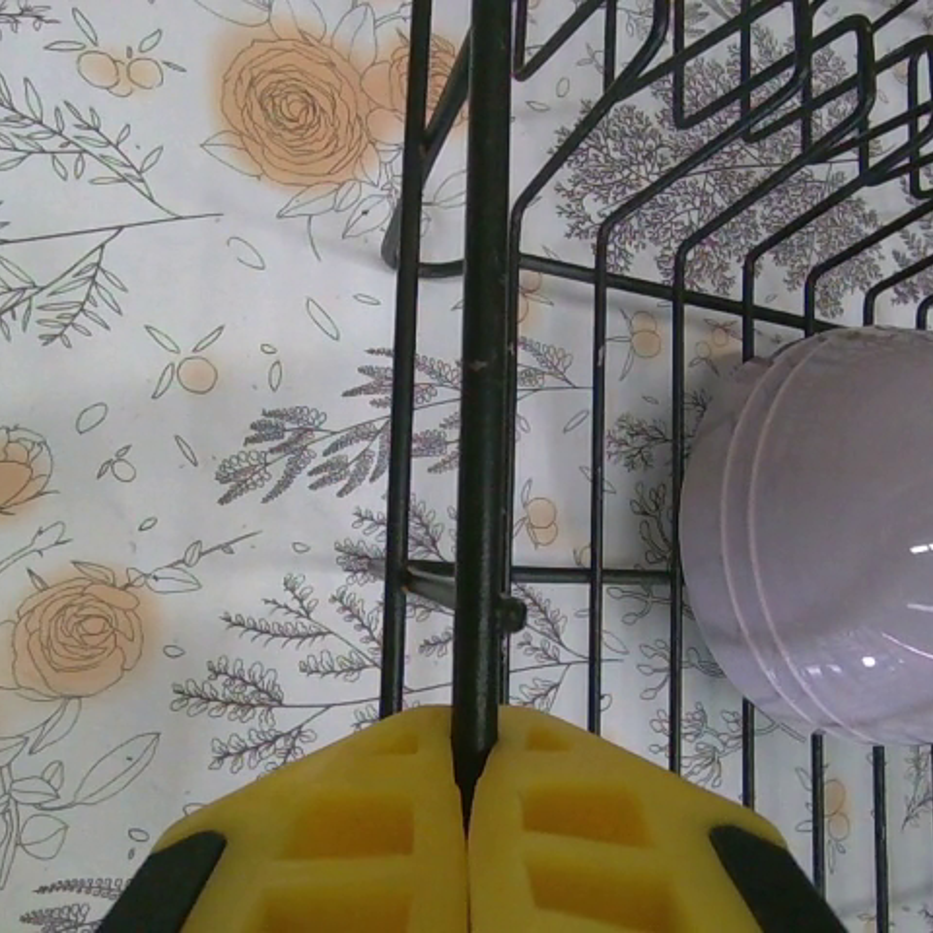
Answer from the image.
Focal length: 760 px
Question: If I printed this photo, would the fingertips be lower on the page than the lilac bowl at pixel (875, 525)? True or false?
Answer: True.

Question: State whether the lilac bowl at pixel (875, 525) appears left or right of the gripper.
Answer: It's right for the lilac bowl at pixel (875, 525).

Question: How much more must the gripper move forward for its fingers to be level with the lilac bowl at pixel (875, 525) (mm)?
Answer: Approximately 67 millimetres.

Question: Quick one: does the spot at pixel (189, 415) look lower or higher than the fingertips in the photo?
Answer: The spot at pixel (189, 415) is higher in the photo.

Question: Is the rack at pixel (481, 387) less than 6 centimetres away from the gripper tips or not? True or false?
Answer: true

